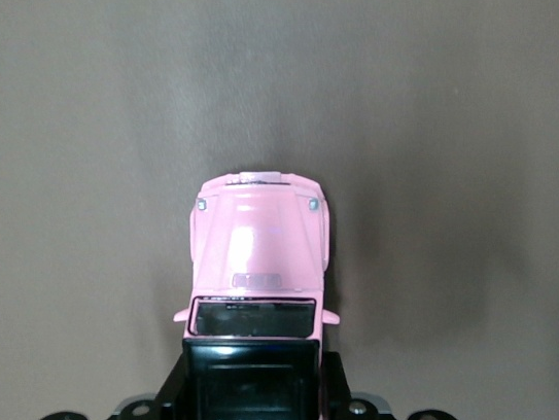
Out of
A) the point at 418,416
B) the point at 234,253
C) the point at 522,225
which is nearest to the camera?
the point at 418,416

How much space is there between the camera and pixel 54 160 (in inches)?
6.49

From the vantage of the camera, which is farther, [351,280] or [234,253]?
[351,280]

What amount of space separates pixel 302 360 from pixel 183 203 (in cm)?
7.9

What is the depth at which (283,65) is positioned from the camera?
15.6 cm

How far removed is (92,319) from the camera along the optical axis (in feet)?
0.56

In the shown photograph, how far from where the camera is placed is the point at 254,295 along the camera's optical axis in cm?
13.4

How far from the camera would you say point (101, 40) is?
0.16 m

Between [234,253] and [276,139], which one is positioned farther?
[276,139]

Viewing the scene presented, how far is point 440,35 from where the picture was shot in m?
0.15

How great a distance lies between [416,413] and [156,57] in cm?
15.4

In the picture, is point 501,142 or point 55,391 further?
point 55,391

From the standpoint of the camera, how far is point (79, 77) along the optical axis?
0.16 m

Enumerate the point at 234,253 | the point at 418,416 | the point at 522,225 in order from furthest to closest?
the point at 522,225, the point at 234,253, the point at 418,416

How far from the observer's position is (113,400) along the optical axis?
174 millimetres

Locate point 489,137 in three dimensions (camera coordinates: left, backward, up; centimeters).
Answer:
(-8.2, -15.5, 2.8)

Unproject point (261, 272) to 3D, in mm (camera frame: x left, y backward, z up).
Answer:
(6, -135, -21)

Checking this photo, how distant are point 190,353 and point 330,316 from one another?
5.2 cm

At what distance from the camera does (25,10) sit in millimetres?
160

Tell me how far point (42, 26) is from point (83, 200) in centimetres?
7.0

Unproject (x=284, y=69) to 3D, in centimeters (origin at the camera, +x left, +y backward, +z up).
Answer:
(-0.2, -15.6, 5.4)

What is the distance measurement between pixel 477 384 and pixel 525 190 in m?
0.08

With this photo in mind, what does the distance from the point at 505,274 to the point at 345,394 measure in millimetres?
86
